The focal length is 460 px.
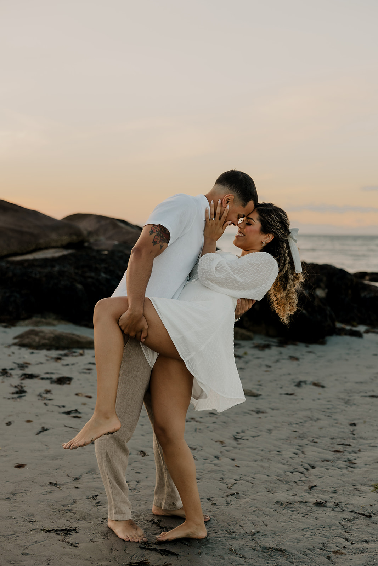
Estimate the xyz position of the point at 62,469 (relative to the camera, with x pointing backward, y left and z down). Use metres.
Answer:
(-3.76, 1.03, 1.52)

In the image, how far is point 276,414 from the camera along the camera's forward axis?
5.81m

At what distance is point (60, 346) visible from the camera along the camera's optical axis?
7.88 m

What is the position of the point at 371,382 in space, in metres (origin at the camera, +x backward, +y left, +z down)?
(-7.41, -2.93, 1.60)

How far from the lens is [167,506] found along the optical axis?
126 inches

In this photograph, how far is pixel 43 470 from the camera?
367 centimetres

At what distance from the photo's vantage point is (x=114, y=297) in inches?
107

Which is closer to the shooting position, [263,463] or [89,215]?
[263,463]

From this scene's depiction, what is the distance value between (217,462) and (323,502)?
1048 mm

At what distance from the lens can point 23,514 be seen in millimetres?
2965

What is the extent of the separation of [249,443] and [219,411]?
196 centimetres

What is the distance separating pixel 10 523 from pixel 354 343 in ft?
29.7

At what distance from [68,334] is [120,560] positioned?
5.87 metres

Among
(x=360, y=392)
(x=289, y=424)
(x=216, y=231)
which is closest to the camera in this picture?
(x=216, y=231)

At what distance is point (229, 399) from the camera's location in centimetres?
299

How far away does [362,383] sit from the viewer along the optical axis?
24.3 feet

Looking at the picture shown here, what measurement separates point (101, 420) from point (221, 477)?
182 centimetres

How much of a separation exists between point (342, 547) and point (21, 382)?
4435 mm

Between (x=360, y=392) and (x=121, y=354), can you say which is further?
(x=360, y=392)

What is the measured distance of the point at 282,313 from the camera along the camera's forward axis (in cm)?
374

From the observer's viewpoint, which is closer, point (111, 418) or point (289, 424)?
point (111, 418)

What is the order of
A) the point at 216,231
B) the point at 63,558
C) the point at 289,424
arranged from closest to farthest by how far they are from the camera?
the point at 63,558, the point at 216,231, the point at 289,424

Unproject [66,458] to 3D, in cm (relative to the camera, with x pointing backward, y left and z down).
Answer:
(-397, 106, 151)
